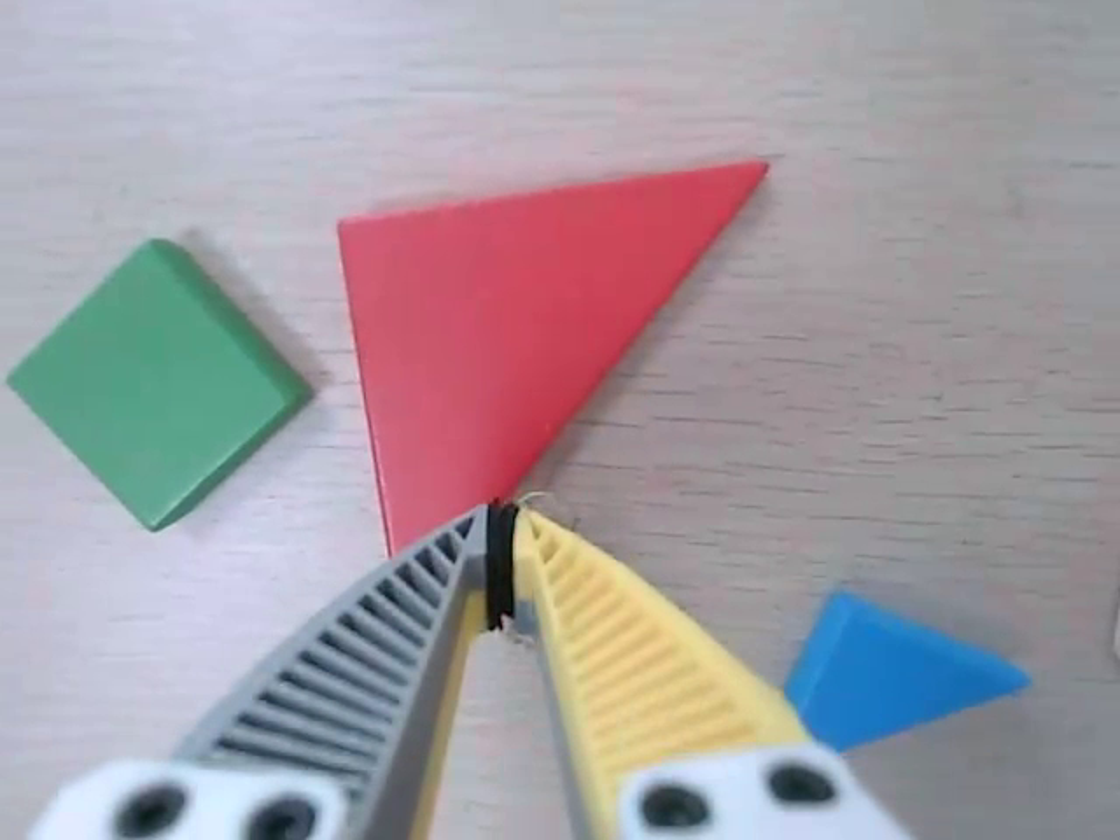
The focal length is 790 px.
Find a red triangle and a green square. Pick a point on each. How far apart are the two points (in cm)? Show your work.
Red triangle: at (508, 324), depth ≈ 13.2 cm
Green square: at (154, 382), depth ≈ 13.3 cm
Gap in the image plane ≈ 6.0 cm
Depth gap = 13.3 - 13.2 = 0.1 cm
Distance = √(gap in the image plane² + depth gap²) = √(6.0² + 0.1²) = 6.0 cm
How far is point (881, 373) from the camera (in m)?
0.135
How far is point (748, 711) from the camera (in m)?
0.086
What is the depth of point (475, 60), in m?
0.130
